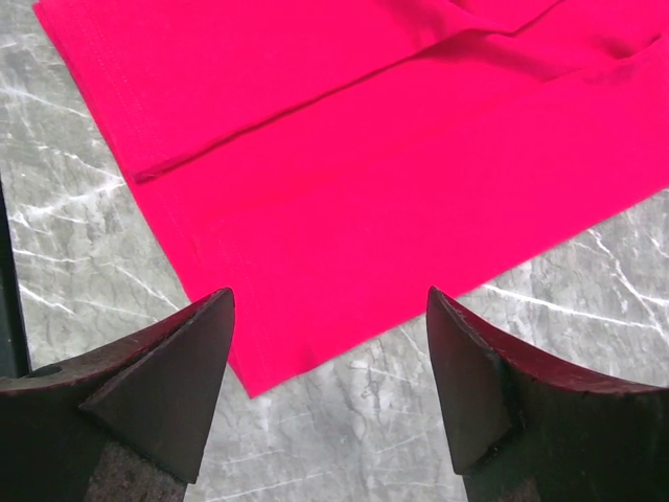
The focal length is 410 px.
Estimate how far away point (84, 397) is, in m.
0.064
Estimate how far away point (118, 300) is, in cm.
24.1
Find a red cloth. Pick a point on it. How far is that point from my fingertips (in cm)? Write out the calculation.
Where the fingertips would meet: pixel (328, 300), depth ≈ 14.9 cm
Red cloth: pixel (330, 159), depth ≈ 24.9 cm
Ahead = object depth - fingertip depth = 24.9 - 14.9 = 10.0 cm
Right of the fingertips ≈ -0.2 cm
Down from the fingertips ≈ -7.3 cm
Distance = sqrt(ahead^2 + right^2 + down^2) = sqrt(10.0^2 + (-0.2)^2 + (-7.3)^2) = 12.4 cm
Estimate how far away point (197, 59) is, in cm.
23.3
